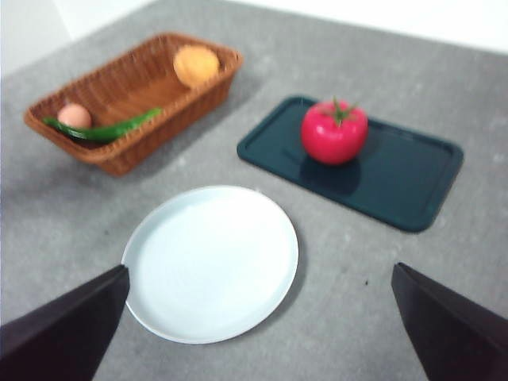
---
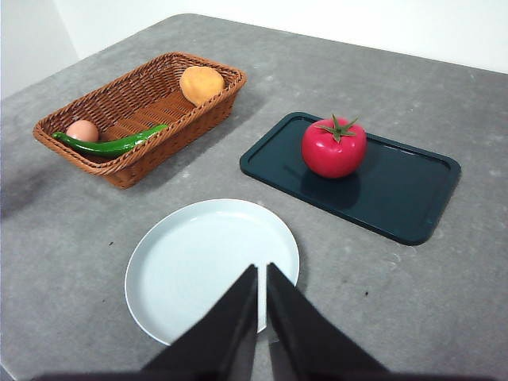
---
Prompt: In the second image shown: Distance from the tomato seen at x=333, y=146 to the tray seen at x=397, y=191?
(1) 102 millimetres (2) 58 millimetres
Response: (1) 102 millimetres

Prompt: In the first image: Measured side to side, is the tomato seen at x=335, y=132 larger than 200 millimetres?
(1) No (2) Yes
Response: (1) No

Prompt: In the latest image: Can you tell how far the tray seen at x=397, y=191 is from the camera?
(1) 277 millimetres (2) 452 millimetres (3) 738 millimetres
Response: (2) 452 millimetres

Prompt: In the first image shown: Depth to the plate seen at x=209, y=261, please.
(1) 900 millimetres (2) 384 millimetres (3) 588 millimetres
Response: (2) 384 millimetres

